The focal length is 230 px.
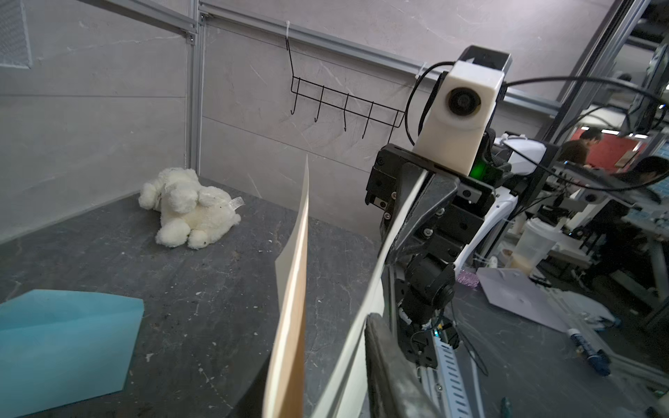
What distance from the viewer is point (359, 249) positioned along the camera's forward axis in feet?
2.251

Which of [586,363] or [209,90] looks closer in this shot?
[586,363]

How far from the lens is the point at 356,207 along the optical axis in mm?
796

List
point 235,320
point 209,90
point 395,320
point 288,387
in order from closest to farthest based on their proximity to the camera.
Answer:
point 288,387 → point 235,320 → point 395,320 → point 209,90

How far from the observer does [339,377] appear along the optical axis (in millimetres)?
90

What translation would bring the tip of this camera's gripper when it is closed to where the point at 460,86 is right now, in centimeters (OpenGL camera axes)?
(8.2, 11.8, -5.6)

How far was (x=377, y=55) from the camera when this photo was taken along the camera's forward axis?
0.613m

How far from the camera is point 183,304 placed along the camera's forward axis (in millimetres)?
399

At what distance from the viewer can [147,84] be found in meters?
0.609

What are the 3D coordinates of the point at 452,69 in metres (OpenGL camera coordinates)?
(0.076, 0.077, -0.150)

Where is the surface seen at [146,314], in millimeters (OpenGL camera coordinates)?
(-297, -173, -369)

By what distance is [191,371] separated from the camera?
321 millimetres

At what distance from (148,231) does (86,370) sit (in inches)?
11.17

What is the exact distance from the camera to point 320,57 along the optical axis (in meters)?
0.662

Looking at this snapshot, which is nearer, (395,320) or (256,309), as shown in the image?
(256,309)

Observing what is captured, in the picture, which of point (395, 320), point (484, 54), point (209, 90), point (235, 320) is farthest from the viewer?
point (209, 90)

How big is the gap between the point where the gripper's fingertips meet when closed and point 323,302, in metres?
0.418

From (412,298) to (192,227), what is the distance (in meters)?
0.485

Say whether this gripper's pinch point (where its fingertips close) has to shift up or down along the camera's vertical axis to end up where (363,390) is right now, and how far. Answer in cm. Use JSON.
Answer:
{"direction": "down", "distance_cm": 3.8}

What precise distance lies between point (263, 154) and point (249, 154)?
0.165 ft

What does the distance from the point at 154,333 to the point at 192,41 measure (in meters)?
0.723

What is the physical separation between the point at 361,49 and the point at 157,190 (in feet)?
1.961

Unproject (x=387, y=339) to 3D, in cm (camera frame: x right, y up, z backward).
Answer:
(1.8, -4.4, -7.8)

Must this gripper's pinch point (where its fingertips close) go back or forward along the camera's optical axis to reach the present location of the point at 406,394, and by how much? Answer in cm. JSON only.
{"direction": "back", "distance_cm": 3.7}

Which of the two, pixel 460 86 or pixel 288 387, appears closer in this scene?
pixel 288 387

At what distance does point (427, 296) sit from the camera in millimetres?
439

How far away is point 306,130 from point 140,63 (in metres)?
0.440
